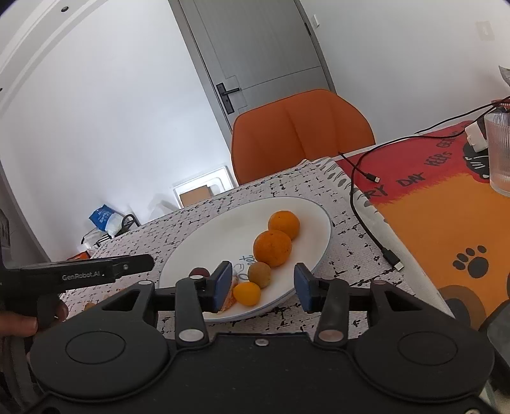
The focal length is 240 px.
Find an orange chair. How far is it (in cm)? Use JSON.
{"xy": [303, 133], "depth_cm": 77.9}
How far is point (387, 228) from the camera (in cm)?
23.1
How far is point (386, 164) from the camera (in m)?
0.400
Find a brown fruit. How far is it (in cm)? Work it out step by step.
Location: (260, 274)
Edge pixels: (249, 267), (270, 281)
Apparent size = √((270 - 249)² + (281 - 267)²) = 25 px
Real size ≈ 2.6 cm
Depth = focal length × real size / apparent size = 240 × 2.6 / 25 = 25.0 cm
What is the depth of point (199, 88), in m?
1.510
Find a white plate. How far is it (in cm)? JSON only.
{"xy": [198, 242], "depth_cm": 32.3}
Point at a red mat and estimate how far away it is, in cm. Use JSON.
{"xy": [446, 216], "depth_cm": 22.4}
